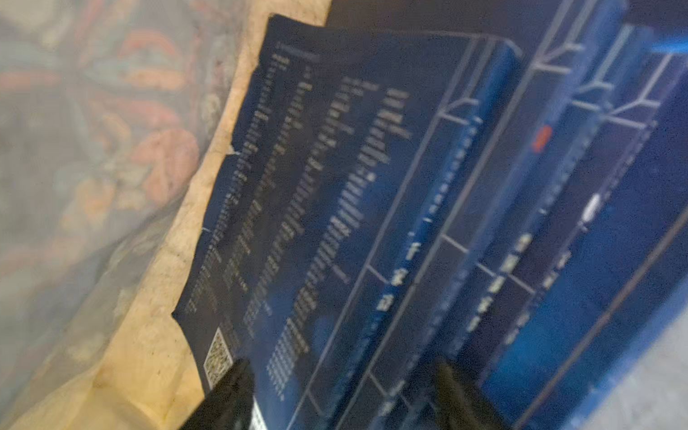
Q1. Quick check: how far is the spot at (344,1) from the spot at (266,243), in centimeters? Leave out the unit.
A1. 11.0

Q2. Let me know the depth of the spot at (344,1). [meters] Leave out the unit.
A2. 0.139

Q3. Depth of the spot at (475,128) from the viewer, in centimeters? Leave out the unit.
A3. 8.2

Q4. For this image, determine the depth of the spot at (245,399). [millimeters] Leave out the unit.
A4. 77

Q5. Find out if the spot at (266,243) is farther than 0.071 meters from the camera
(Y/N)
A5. Y.

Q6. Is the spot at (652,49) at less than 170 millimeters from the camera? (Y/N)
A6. Y.

